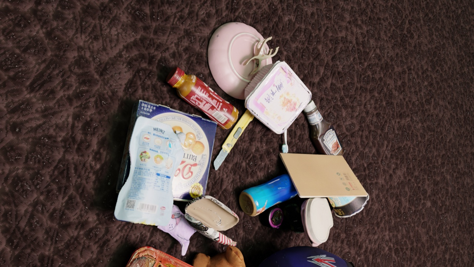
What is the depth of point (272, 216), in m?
0.835
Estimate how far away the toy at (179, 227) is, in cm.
69.7
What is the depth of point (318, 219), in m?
0.847
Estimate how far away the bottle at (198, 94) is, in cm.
74.3
